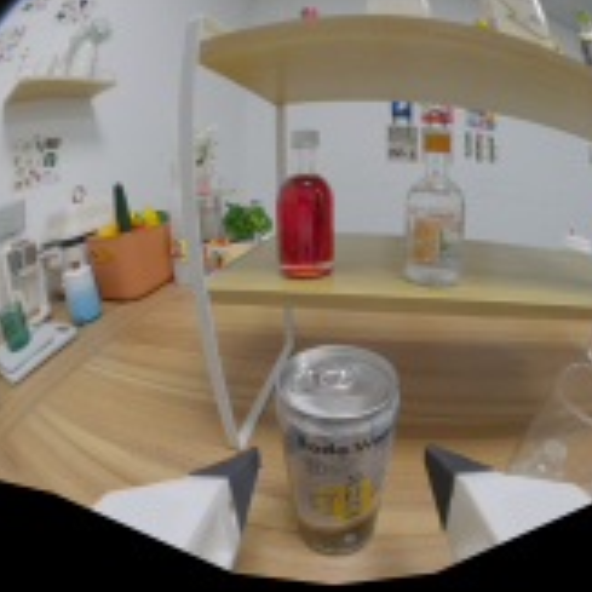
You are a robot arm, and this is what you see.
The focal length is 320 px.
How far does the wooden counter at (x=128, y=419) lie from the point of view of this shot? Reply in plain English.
The wooden counter at (x=128, y=419) sits 30.2 cm from the camera.

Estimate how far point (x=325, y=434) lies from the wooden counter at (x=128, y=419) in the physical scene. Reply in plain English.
Going straight from the wooden counter at (x=128, y=419) to point (x=325, y=434) covers 29.1 cm.

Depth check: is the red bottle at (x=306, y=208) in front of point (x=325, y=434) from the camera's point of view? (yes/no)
no

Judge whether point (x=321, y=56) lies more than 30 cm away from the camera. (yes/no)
no

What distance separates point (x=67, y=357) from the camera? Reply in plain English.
Measured from the camera, point (x=67, y=357) is 42.1 cm away.

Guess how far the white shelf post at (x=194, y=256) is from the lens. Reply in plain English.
From the lens, the white shelf post at (x=194, y=256) is about 19.8 cm away.

